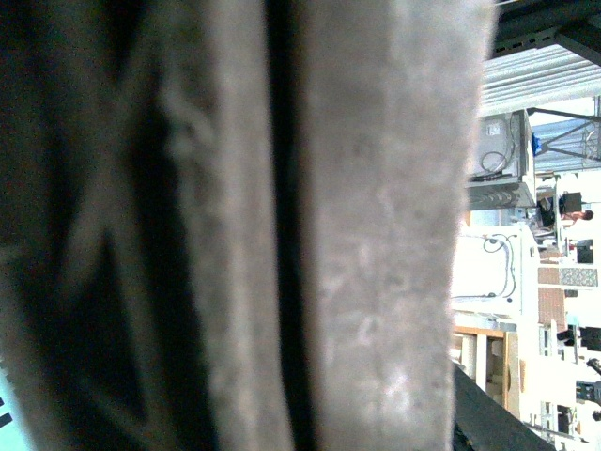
**Give the depth of the spot at pixel (584, 38) relative to the camera. Measure in centimetres. Answer in JSON.**
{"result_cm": 55.9}

